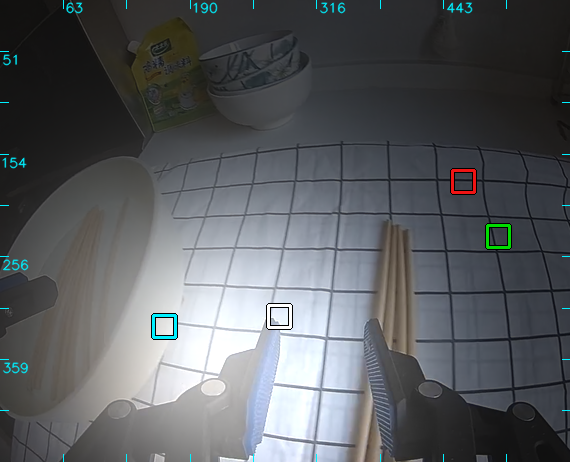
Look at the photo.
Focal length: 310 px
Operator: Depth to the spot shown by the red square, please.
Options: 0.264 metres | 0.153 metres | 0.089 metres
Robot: 0.264 metres
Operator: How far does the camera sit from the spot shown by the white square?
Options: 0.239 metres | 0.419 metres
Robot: 0.239 metres
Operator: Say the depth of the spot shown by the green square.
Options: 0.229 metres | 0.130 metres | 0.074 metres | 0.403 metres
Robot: 0.229 metres
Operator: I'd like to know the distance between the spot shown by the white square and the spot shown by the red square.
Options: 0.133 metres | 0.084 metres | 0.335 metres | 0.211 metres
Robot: 0.211 metres
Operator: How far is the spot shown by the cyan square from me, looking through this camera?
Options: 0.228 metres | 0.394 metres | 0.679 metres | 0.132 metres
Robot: 0.228 metres
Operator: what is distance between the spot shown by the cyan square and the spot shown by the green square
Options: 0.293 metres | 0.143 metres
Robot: 0.293 metres
